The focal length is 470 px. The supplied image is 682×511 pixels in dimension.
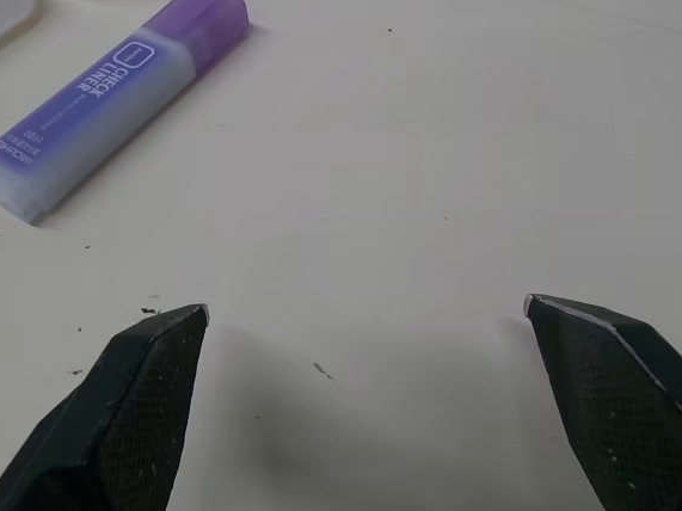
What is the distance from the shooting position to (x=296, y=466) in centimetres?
9.8

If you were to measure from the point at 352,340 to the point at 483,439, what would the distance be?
0.036m

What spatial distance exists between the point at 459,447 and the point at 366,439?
20 mm

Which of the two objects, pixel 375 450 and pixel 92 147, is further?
pixel 92 147

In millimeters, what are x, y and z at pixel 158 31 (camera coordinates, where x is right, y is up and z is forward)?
(-65, 80, 165)

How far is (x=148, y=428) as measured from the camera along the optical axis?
6.8cm

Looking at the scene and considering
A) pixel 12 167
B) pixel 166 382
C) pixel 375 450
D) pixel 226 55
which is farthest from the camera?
pixel 226 55

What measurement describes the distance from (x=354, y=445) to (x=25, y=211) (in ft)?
0.375

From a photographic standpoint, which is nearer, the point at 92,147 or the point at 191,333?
the point at 191,333

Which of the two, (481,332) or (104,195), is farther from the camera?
(104,195)

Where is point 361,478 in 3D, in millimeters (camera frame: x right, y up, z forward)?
(4, -47, 97)

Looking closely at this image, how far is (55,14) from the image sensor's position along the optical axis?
0.658 ft

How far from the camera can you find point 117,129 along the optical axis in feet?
0.492

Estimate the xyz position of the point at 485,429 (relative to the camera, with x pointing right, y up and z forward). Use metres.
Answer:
(0.031, -0.037, 0.099)

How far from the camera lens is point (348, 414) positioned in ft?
0.343

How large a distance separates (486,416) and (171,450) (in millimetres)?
64

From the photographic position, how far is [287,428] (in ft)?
0.336

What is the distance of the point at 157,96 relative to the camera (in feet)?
0.523

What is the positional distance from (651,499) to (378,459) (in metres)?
0.050

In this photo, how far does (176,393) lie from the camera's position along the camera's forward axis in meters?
0.081

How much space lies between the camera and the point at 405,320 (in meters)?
0.116

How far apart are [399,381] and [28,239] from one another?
118 mm

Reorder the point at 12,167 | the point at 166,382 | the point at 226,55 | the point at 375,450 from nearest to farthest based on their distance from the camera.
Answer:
the point at 166,382
the point at 375,450
the point at 12,167
the point at 226,55
